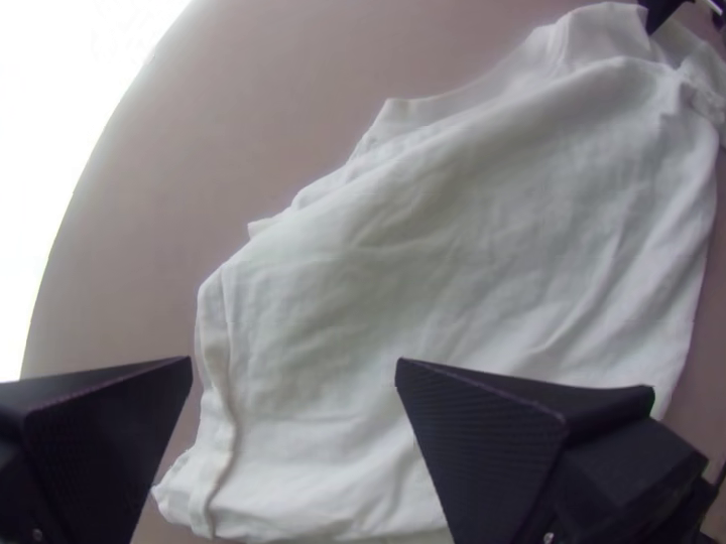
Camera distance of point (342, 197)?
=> Approximately 19.3 centimetres
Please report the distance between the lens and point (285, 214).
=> Approximately 22.2 centimetres
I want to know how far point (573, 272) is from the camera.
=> Approximately 17.4 centimetres
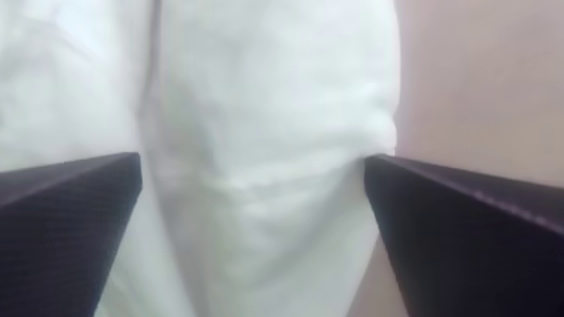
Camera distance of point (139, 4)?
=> Approximately 11.4 centimetres
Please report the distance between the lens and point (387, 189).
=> Approximately 10.5 centimetres
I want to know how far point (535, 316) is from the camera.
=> Approximately 5.5 centimetres
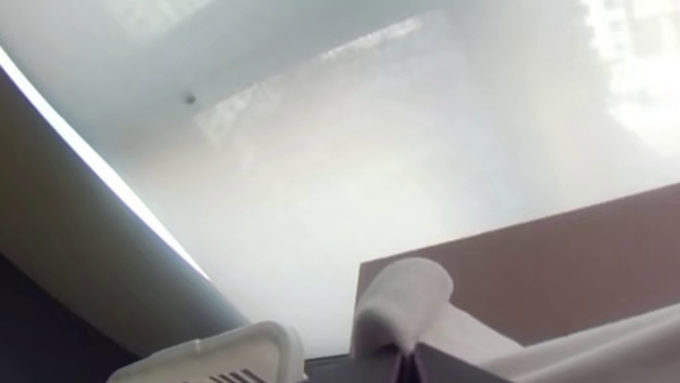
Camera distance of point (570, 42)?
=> Approximately 41.8 centimetres
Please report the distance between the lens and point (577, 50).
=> Approximately 42.1 centimetres
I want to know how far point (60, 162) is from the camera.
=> Approximately 62.9 centimetres
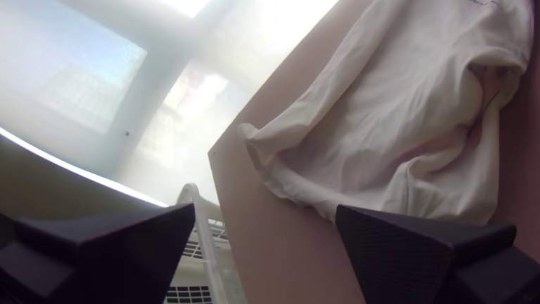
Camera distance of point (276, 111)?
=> Approximately 45.3 centimetres
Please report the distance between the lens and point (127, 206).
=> Approximately 78.0 centimetres
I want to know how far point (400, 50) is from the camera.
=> Approximately 29.4 centimetres
